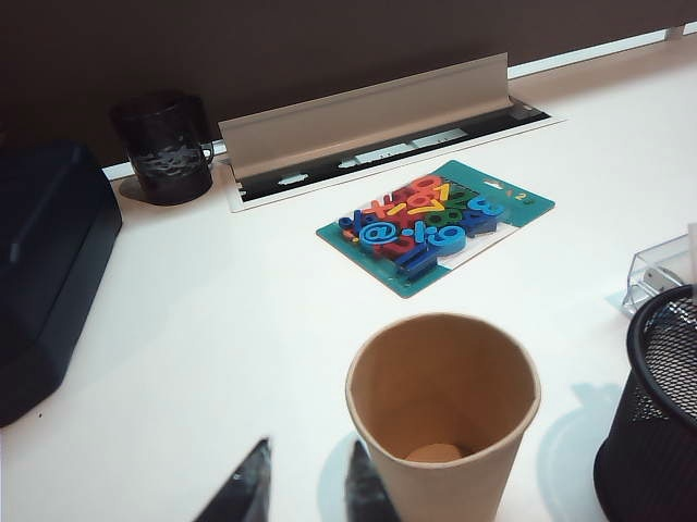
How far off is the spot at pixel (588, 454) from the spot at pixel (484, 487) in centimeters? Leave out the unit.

10.2

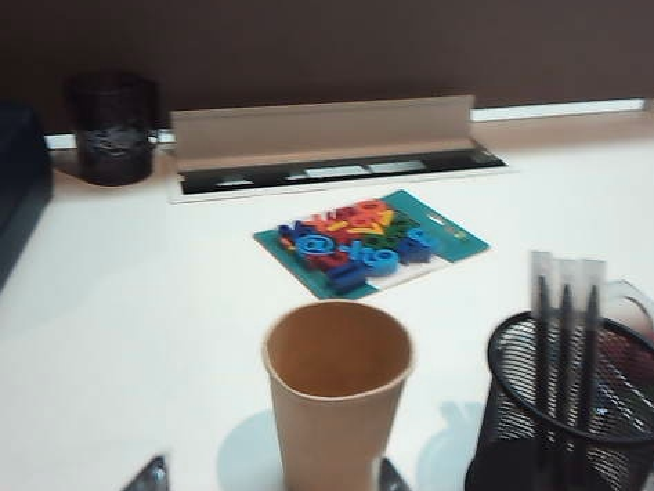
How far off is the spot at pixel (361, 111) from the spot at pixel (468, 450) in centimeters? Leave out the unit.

46.1

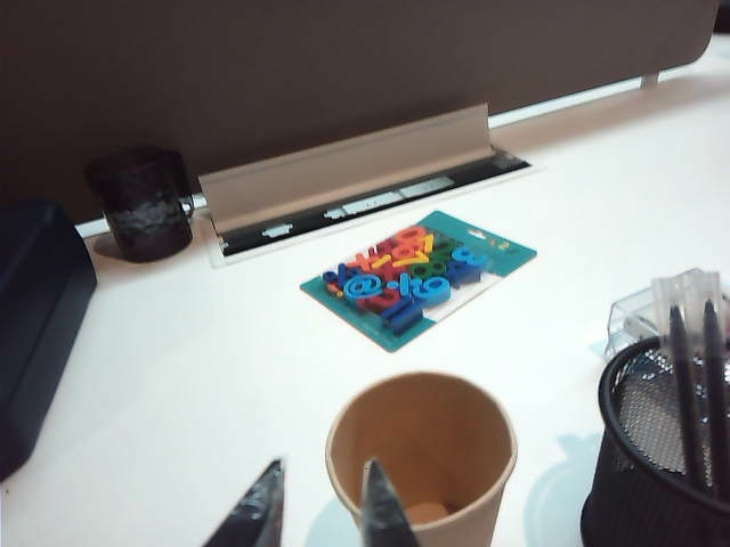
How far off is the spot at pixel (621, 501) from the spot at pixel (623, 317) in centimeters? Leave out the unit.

14.4

